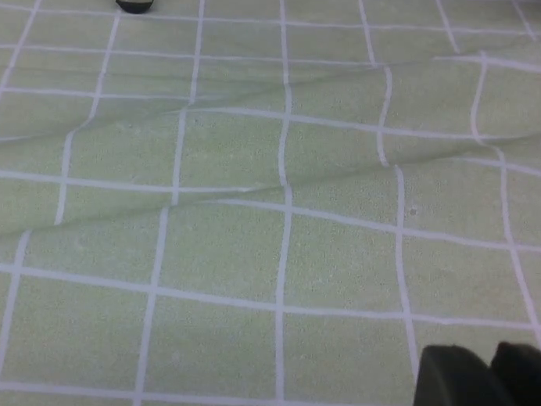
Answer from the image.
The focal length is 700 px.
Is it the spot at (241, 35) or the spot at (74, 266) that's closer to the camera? the spot at (74, 266)
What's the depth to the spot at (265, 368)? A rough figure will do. 247 millimeters
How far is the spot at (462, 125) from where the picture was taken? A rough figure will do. 357 millimeters
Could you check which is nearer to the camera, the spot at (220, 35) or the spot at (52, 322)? the spot at (52, 322)
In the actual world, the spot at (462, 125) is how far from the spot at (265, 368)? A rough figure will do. 174 millimeters
